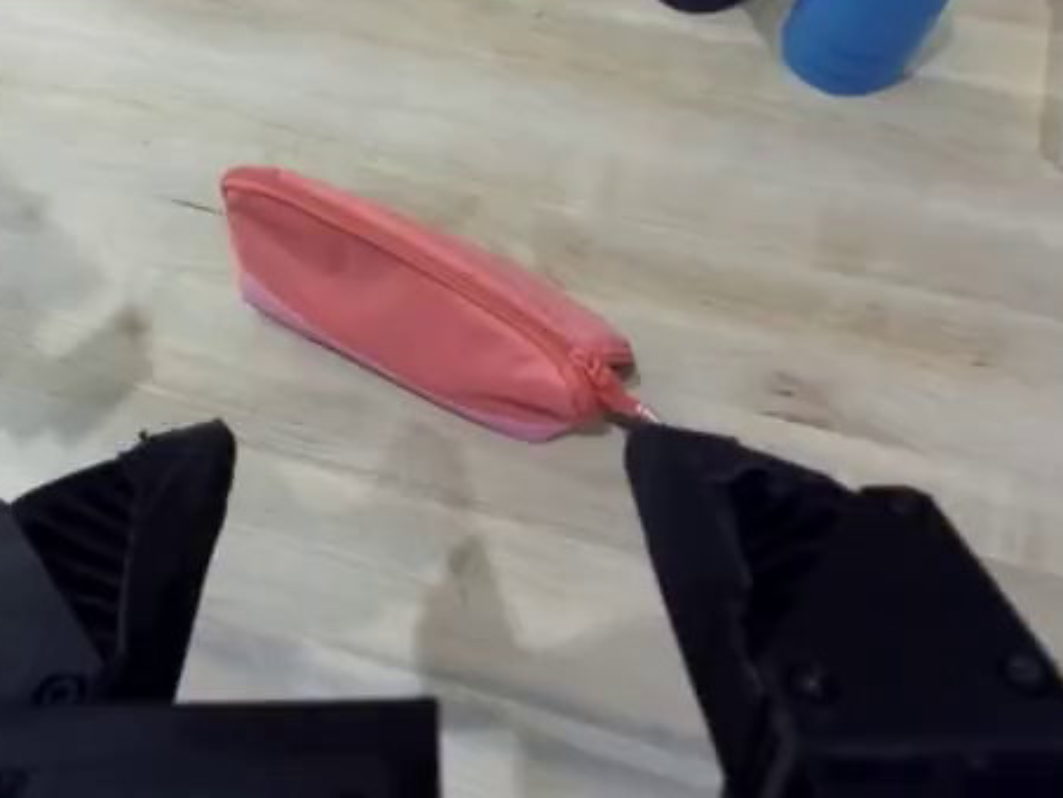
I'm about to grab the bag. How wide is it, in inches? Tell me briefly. Close to 3.3in.
